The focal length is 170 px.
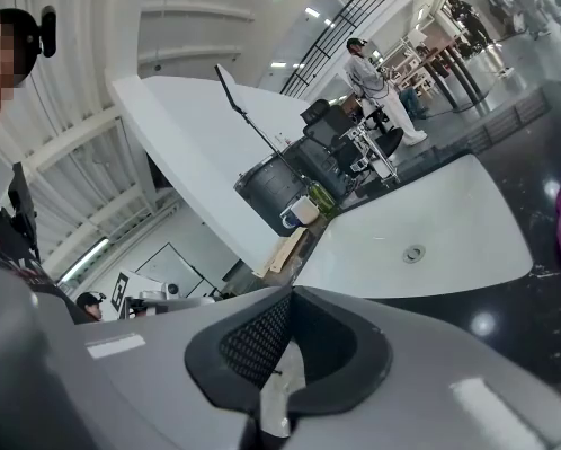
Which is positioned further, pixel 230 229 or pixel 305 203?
pixel 230 229

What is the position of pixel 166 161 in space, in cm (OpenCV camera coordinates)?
(-73.0, -37.9, 92.5)

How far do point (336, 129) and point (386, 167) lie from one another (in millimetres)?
1325

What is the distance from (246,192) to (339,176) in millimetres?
1210

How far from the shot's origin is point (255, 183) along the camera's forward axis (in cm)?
140.8

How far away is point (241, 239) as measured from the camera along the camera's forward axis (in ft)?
3.433

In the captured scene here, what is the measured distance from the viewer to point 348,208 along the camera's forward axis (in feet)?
1.689

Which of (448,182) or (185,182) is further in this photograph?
(185,182)

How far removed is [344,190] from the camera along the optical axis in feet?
6.539

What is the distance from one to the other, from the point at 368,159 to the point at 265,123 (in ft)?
7.601

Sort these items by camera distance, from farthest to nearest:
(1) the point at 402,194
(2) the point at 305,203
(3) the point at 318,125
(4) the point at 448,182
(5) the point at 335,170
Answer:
(5) the point at 335,170 → (3) the point at 318,125 → (2) the point at 305,203 → (1) the point at 402,194 → (4) the point at 448,182

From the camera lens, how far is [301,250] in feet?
1.729

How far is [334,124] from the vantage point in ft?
4.714

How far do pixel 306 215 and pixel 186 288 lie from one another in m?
3.035

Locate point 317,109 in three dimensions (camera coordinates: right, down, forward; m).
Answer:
(0.357, -1.147, 1.445)

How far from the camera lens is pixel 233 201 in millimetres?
1088

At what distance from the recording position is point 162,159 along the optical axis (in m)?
0.923

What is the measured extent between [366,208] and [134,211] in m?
4.282

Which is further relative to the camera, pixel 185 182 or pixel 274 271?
pixel 185 182

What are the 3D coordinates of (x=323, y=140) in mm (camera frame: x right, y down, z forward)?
(413, -809, 1472)

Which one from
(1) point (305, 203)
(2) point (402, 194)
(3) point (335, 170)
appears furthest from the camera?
(3) point (335, 170)

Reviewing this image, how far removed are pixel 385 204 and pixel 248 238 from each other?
32.94 inches

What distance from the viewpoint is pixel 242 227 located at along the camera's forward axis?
1071 millimetres
